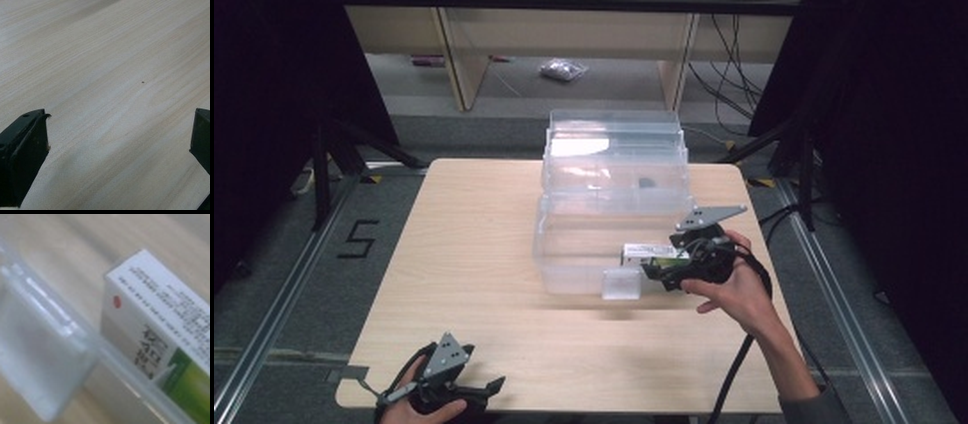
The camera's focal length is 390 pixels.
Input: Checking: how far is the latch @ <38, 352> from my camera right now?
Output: ~8.1 inches
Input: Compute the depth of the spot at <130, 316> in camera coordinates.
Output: ~7.8 inches
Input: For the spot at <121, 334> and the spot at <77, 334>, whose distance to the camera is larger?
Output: The spot at <121, 334>
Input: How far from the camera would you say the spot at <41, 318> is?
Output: ~7.4 inches
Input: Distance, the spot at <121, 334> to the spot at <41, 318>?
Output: ~1.9 inches
